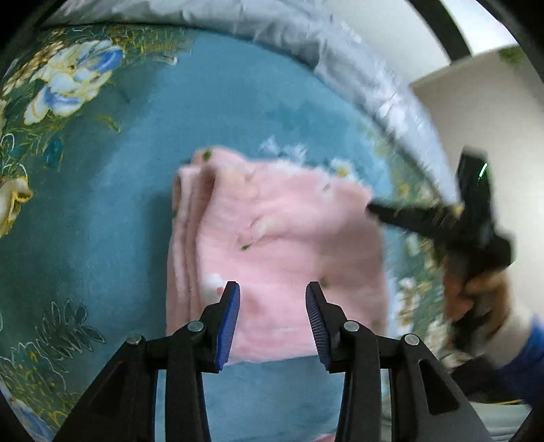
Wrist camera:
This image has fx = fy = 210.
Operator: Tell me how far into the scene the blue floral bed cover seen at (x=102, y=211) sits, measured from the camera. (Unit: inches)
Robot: 6.3
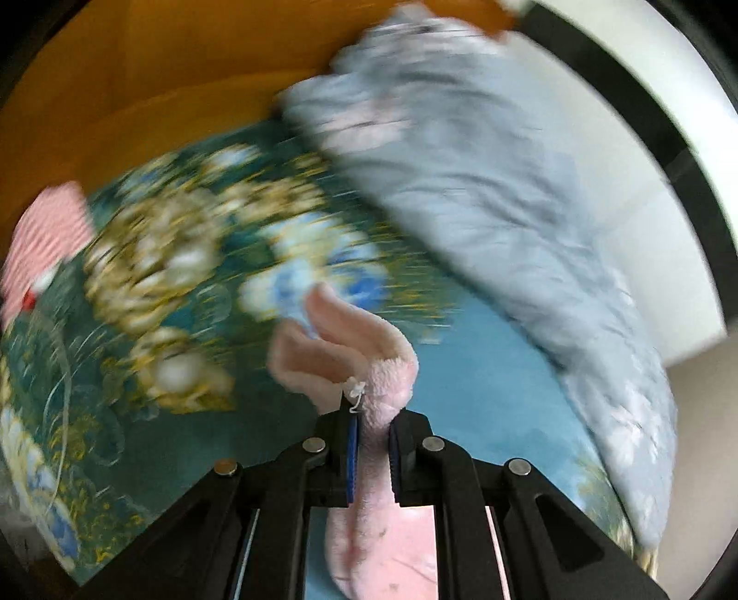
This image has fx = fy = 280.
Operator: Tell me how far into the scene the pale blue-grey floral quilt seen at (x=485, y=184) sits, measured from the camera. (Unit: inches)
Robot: 17.6
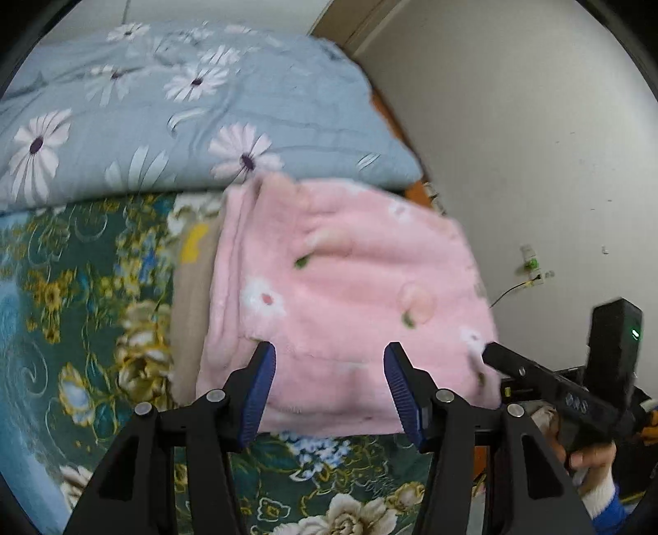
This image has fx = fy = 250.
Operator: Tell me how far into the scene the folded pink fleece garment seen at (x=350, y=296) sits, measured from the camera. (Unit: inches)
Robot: 7.4
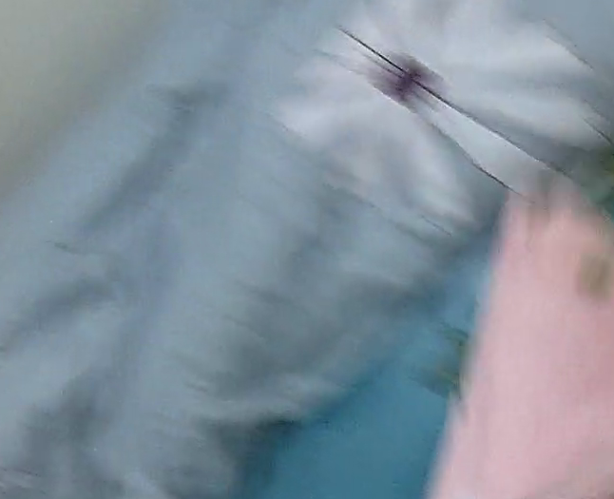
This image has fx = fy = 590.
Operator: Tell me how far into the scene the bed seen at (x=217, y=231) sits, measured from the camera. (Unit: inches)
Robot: 20.2
